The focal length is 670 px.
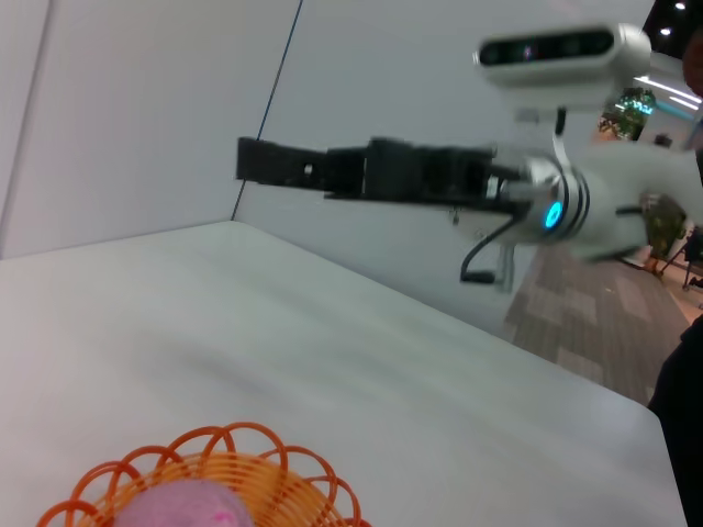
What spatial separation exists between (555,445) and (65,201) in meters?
0.468

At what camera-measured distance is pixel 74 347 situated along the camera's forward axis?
455mm

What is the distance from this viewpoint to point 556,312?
3371 millimetres

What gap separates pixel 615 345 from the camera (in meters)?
3.167

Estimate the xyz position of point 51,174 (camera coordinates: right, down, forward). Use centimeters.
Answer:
(-23.7, -7.5, 54.7)

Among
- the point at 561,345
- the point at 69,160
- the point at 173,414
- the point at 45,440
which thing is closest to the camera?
the point at 45,440

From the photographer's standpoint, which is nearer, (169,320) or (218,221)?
(169,320)

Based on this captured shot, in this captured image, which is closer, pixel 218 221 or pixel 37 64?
pixel 37 64

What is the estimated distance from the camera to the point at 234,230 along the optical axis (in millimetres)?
852

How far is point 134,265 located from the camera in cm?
62.8

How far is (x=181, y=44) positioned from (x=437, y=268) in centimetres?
40.0

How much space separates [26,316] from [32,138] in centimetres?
13.9

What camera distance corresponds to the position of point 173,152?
0.689 m

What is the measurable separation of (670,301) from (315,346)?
477.9cm

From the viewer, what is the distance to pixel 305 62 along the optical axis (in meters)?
0.812

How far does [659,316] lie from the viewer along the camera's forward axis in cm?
412.5

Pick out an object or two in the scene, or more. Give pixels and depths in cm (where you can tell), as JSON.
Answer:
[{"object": "peach", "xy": [180, 514]}, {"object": "basket", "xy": [110, 493], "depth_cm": 28.7}]

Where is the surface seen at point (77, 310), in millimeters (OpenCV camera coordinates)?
(-200, 33, 506)
